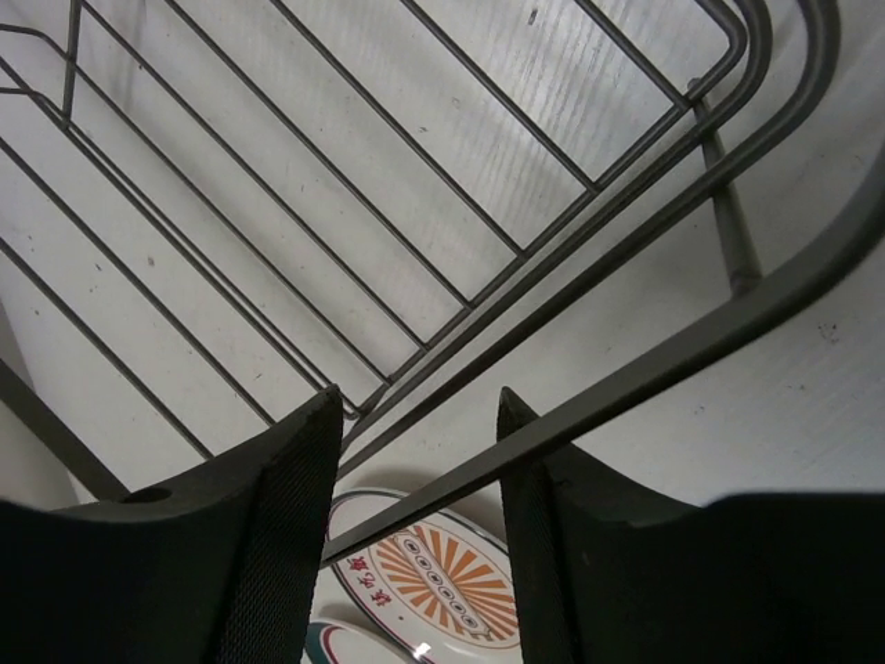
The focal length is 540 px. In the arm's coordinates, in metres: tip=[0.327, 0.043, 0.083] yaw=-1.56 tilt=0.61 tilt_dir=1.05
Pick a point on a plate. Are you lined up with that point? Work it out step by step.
Plate: pixel (434, 584)
Going straight down, the gripper lands at: (525, 293)
Error right in the picture ≈ -0.040 m
Error up in the picture ≈ -0.223 m
Picture right, in the arm's axes = (cos(yaw), sin(yaw)) = (cos(-1.56), sin(-1.56)) = (0.011, -1.000)
Picture up, in the arm's axes = (-sin(yaw), cos(yaw)) = (1.000, 0.011)
Move = error right × picture right + error up × picture up = -0.040 × (0.011, -1.000) + (-0.223) × (1.000, 0.011) = (-0.223, 0.038) m
Goal = tip + move = (0.327, 0.043) + (-0.223, 0.038) = (0.104, 0.081) m
Distance to move = √((-0.223)² + 0.038²) = 0.226 m
Lined up (within 0.02 m)? 0.226 ≥ 0.02, so no
